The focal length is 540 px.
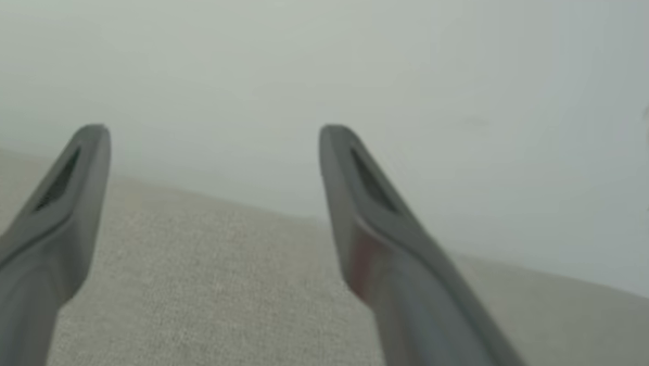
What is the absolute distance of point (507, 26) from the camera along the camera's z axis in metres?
0.546

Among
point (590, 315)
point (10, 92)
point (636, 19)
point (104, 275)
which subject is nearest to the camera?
point (104, 275)

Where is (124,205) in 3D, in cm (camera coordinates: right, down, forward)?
(-16.6, 2.0, 42.3)

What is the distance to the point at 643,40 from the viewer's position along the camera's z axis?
1.796 ft

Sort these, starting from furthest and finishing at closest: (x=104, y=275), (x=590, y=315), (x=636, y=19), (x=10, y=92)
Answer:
(x=10, y=92), (x=636, y=19), (x=590, y=315), (x=104, y=275)

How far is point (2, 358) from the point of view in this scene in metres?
0.059

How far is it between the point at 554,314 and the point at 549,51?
0.843 ft

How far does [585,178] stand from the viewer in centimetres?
61.2

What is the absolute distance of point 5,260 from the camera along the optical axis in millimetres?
67

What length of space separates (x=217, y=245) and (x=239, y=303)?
0.066 metres

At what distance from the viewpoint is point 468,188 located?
62.4 cm

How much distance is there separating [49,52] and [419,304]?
2.056 ft

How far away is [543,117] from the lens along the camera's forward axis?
1.921 feet

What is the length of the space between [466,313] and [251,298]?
0.965ft

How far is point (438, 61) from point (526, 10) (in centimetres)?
9.1

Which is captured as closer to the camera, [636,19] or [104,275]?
[104,275]

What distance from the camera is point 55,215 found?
0.075 meters

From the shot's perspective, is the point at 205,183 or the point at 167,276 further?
the point at 205,183

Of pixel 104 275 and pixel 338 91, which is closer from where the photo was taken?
pixel 104 275

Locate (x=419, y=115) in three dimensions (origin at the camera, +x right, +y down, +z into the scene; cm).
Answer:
(9.7, -7.3, 59.0)

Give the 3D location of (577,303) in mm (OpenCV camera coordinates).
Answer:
(189, 89, 466)

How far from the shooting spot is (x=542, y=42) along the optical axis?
21.75 inches

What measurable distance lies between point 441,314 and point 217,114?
549 mm
